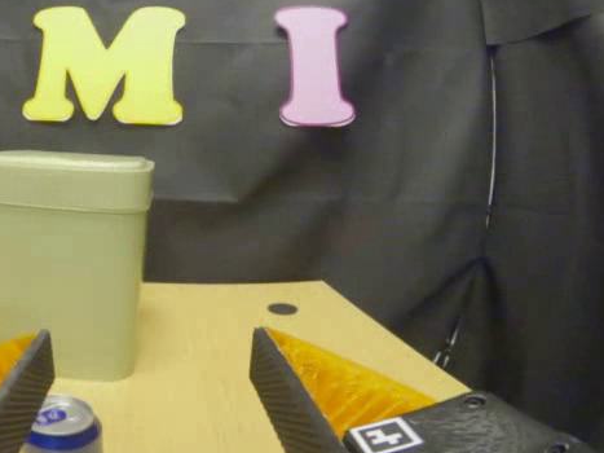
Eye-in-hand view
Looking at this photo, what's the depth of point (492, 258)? 38.1 in
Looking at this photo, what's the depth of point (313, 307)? 30.6 in
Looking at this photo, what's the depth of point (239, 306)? 29.5 in
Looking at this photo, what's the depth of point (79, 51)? 28.1 in
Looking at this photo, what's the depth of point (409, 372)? 21.8 in
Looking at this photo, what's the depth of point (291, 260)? 36.7 in
